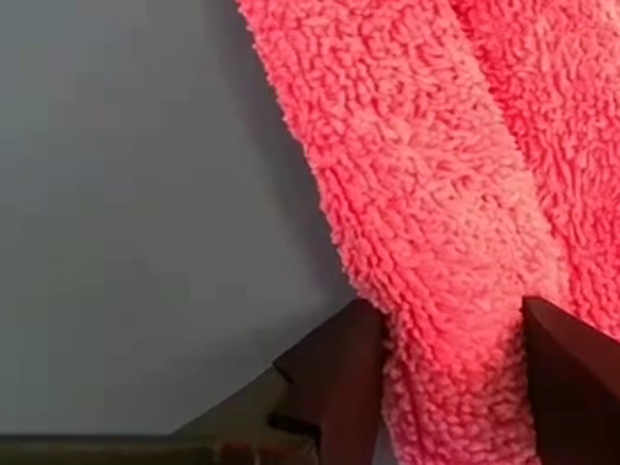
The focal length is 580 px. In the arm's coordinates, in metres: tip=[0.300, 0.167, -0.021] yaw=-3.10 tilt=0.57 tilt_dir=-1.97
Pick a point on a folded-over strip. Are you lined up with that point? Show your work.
Folded-over strip: pixel (460, 381)
Where the gripper would land: (442, 321)
Offset right in the picture ≈ 0.000 m
Offset up in the picture ≈ -0.010 m
Picture right, in the arm's axes = (cos(yaw), sin(yaw)) = (cos(-3.10), sin(-3.10)) = (-0.999, -0.042)
Picture up, in the arm's axes = (-sin(yaw), cos(yaw)) = (0.042, -0.999)
Move = offset right × picture right + offset up × picture up = 0.000 × (-0.999, -0.042) + (-0.010) × (0.042, -0.999) = (0.000, 0.010) m
Goal = tip + move = (0.300, 0.167) + (0.000, 0.010) = (0.300, 0.177) m
Distance to move = √(0.000² + 0.010²) = 0.010 m
Lined up (within 0.02 m)? 0.010 < 0.02, so yes
